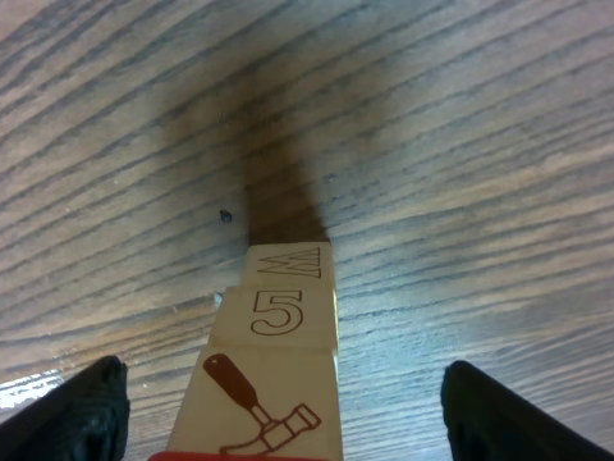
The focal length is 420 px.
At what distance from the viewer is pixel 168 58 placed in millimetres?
124

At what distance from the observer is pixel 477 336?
0.166 metres

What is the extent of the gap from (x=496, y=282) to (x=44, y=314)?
0.582ft

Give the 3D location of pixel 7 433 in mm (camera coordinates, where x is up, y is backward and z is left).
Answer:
(-30, -60, 45)

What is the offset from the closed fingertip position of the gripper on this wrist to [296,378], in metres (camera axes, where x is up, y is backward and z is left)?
(0.004, 0.011, -0.001)

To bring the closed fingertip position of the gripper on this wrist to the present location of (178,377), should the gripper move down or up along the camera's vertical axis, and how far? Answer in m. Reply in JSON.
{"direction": "down", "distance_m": 0.028}

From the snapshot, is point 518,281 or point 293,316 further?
point 518,281

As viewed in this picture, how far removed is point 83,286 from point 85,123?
63 millimetres

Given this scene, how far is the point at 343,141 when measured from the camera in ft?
0.442

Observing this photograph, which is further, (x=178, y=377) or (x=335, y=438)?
(x=178, y=377)

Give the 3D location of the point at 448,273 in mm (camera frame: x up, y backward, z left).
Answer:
(-16, -155, -52)

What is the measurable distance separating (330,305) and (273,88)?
0.068 metres

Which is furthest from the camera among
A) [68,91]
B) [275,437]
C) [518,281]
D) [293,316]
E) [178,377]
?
[178,377]

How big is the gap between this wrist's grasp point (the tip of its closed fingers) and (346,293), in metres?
0.067

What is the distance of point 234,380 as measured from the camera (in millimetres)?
83

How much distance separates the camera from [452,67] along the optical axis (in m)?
0.125

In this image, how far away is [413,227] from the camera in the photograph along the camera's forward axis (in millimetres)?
147

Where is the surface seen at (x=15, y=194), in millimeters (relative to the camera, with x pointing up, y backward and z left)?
(13, -142, 103)

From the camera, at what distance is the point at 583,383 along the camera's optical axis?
0.176 metres

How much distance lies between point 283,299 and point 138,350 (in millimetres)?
93

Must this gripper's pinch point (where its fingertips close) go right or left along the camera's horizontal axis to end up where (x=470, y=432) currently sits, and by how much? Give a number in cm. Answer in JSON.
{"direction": "right", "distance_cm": 3.5}

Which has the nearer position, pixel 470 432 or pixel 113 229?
pixel 470 432

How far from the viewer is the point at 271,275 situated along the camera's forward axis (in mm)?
129

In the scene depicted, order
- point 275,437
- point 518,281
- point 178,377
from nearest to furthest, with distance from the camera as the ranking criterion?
point 275,437, point 518,281, point 178,377

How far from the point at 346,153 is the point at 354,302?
0.058 metres

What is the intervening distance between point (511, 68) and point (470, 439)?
10.4cm

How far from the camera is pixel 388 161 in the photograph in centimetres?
13.7
